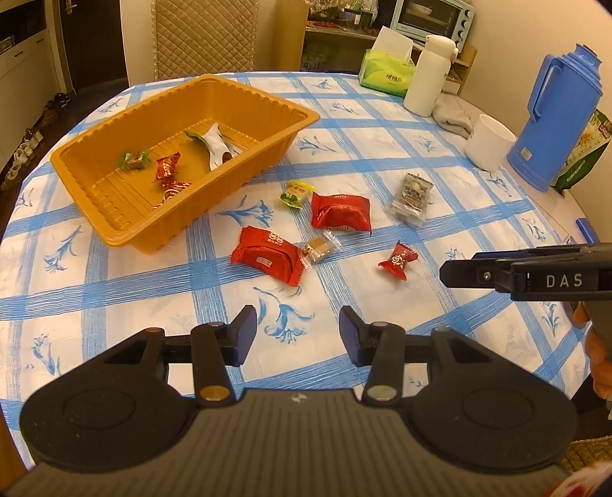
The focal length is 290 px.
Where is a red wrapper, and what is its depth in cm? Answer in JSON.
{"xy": [260, 249], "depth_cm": 24.0}
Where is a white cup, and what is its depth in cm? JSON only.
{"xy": [489, 142], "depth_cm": 39.4}
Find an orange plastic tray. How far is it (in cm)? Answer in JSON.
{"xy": [118, 200], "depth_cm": 28.2}
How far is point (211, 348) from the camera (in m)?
0.081
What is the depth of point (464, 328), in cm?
24.3
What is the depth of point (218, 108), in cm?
38.7
